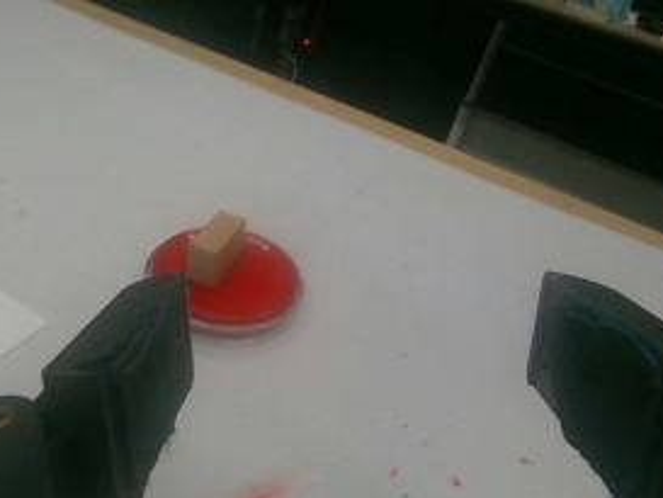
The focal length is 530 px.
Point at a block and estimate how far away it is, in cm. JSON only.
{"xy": [217, 246], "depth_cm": 24.5}
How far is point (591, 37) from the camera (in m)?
1.13
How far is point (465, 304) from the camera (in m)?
0.32
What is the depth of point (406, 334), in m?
0.29
